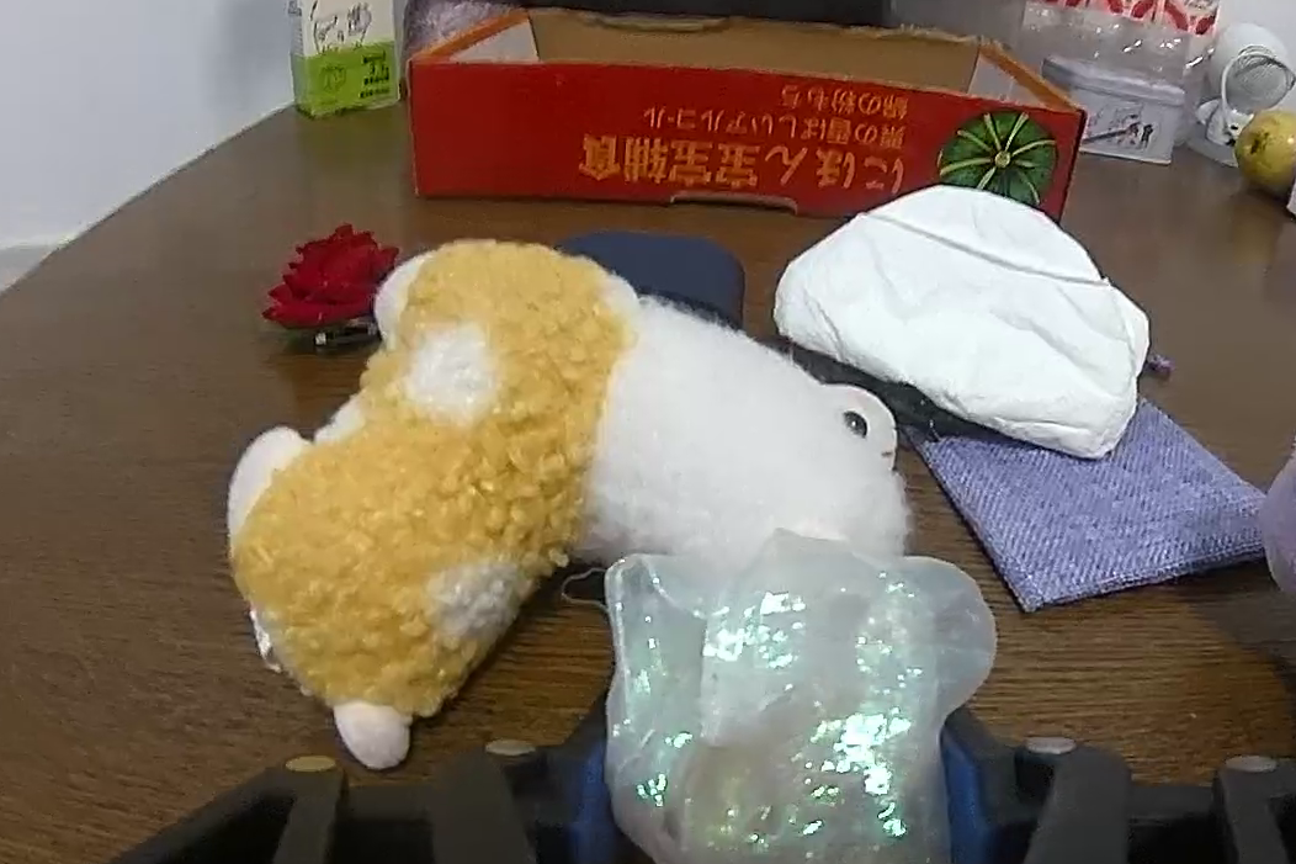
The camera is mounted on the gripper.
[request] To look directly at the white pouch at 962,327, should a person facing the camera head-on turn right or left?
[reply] Left.
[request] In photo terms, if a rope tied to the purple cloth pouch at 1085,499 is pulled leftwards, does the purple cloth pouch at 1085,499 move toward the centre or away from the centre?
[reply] Toward the centre.
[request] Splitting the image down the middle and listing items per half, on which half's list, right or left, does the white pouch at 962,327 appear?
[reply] Right.
